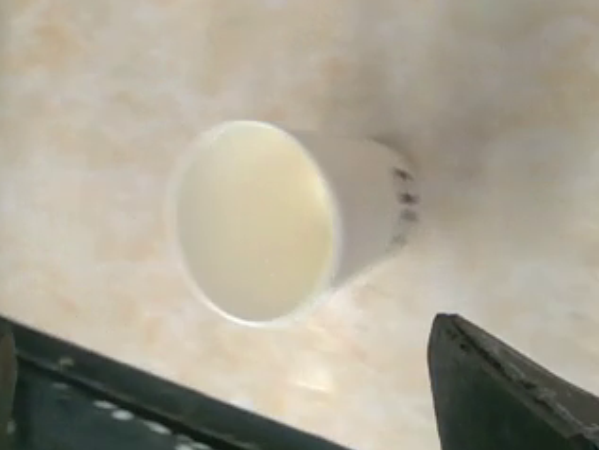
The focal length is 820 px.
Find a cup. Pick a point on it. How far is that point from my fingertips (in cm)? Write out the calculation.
Where the fingertips would meet: pixel (220, 330), depth ≈ 14.9 cm
Cup: pixel (293, 203), depth ≈ 35.5 cm
Ahead = object depth - fingertip depth = 35.5 - 14.9 = 20.6 cm
Right of the fingertips ≈ 2.6 cm
Down from the fingertips ≈ -2.7 cm
Distance = √(ahead² + right² + down²) = √(20.6² + 2.6² + (-2.7)²) = 20.9 cm
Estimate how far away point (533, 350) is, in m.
0.40
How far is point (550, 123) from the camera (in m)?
0.38
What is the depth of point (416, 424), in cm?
43.6
